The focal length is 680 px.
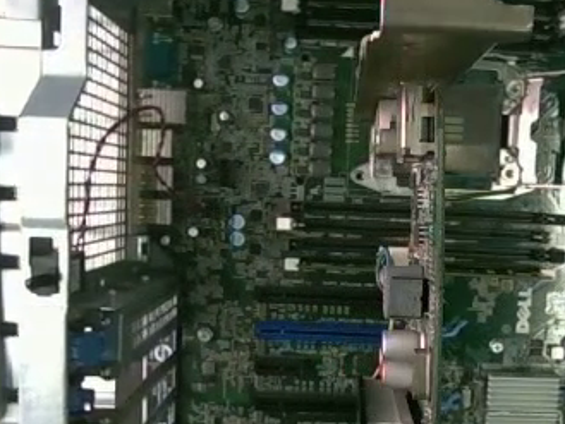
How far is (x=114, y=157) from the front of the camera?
32.8 centimetres

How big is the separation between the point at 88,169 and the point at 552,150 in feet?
0.790

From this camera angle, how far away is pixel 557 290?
1.205ft

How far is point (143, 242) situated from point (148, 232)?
0.013 m

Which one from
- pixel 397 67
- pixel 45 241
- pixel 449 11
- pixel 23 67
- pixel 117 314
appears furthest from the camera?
pixel 23 67

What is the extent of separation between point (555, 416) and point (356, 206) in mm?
166

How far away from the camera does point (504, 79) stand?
0.365 meters

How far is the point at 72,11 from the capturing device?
0.812ft

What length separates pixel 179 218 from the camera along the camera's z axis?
0.380 m

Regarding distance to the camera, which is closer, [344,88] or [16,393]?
[344,88]

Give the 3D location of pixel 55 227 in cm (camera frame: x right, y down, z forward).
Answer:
(-7.5, 0.6, 23.5)

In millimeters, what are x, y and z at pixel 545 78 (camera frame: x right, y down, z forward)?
(142, -73, 357)

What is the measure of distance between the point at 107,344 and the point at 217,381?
0.122 m

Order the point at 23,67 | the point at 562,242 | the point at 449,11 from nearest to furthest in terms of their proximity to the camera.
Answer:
the point at 449,11
the point at 562,242
the point at 23,67

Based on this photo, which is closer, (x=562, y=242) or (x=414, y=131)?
(x=414, y=131)

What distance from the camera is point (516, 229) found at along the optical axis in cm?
36.5

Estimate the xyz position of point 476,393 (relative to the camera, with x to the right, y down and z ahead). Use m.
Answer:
(0.111, 0.104, 0.372)

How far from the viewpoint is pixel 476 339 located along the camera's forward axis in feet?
1.218

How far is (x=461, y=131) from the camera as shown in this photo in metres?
0.367

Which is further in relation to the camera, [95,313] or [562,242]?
[562,242]

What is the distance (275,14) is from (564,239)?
0.658 feet

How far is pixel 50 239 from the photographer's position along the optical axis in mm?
235

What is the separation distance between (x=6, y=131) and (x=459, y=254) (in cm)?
26.8
